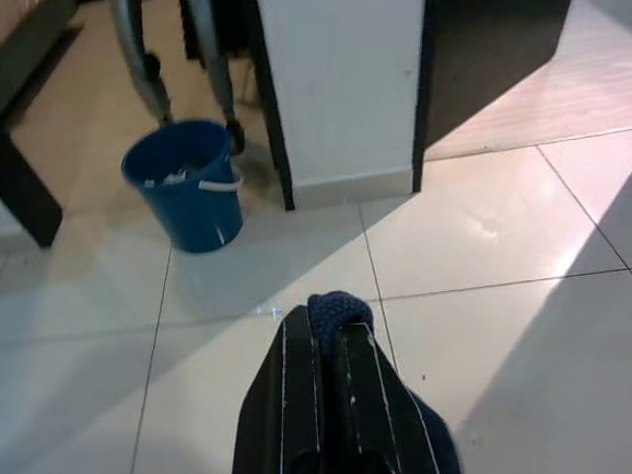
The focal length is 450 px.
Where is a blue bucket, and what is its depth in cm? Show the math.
Position in the image: (198, 208)
Edges: (154, 213), (229, 158)
Apparent size = √((229 - 154)² + (213 - 158)²) = 93 px
True size ≈ 22.1 cm
Distance = focal length · true size / apparent size = 450 · 22.1 / 93 = 106.9 cm
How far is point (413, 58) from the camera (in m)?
0.905
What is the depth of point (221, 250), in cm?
114.5
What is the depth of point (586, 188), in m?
1.080
